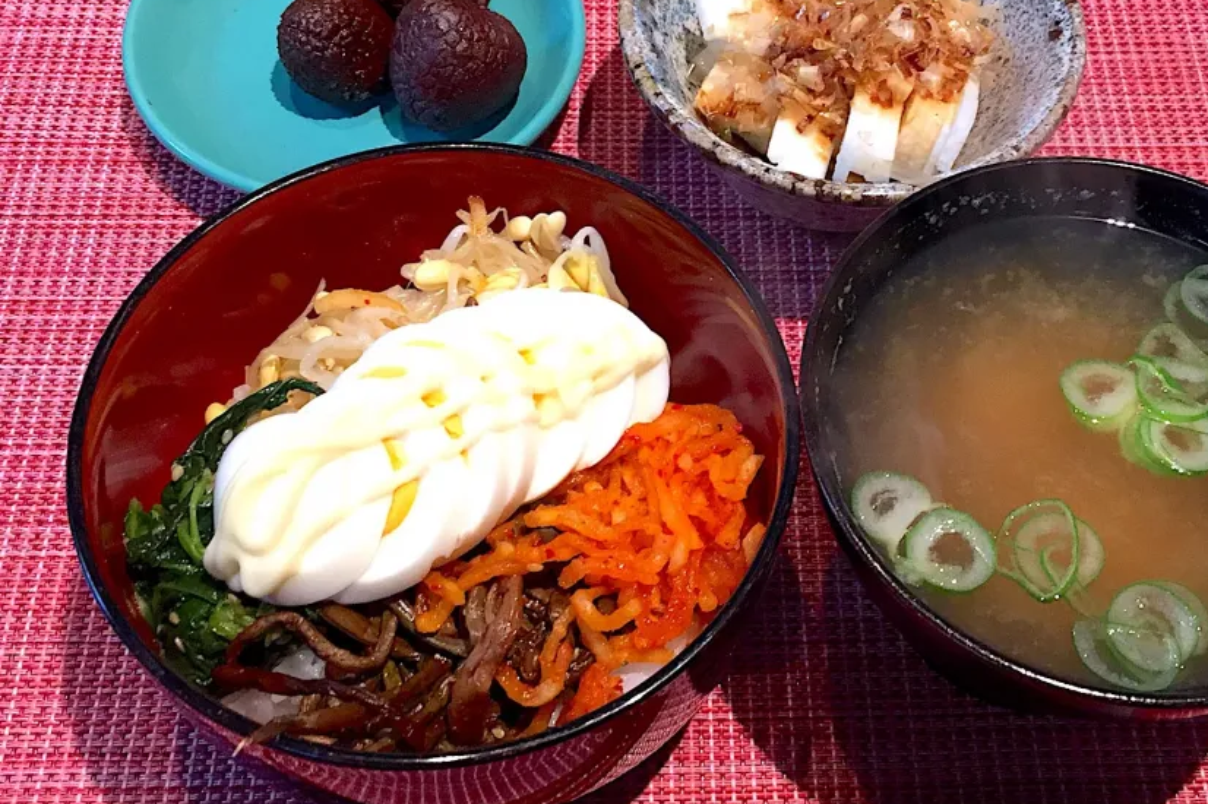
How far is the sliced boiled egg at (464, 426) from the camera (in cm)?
23.6
